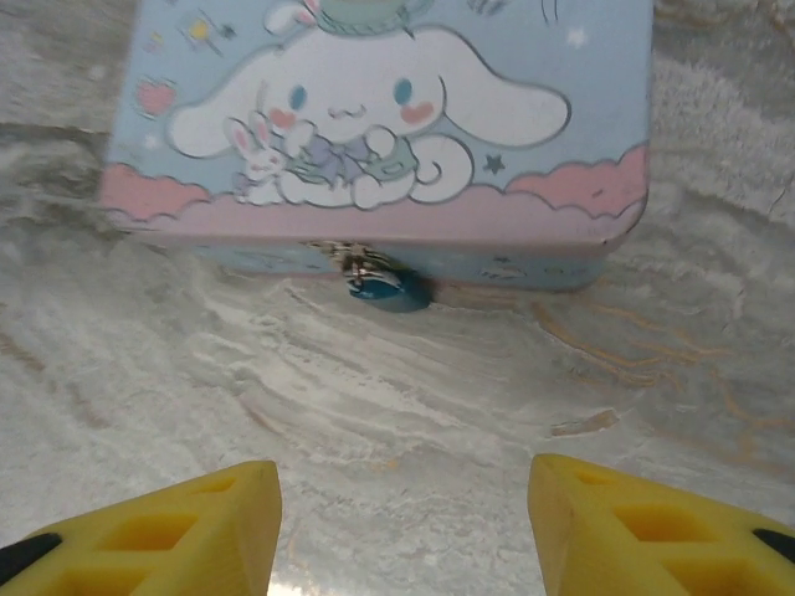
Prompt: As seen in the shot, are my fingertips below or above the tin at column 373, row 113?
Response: Below.

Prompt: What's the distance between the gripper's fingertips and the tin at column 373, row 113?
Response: About 10.3 cm.

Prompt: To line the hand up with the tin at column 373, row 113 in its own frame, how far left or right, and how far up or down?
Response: 0.9 cm to the left / 5.9 cm up.

